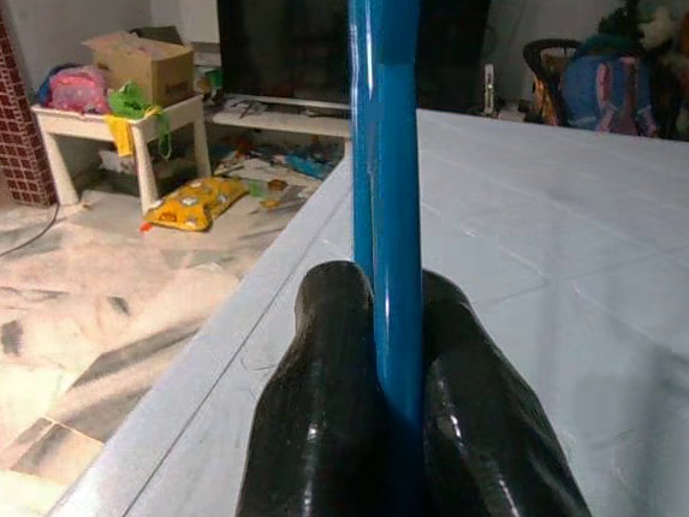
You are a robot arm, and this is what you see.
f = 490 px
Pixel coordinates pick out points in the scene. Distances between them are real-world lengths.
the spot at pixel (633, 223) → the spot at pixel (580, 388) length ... 28.0cm.
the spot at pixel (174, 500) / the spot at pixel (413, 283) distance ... 20.6cm.
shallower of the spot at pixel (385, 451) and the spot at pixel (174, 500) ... The spot at pixel (385, 451).
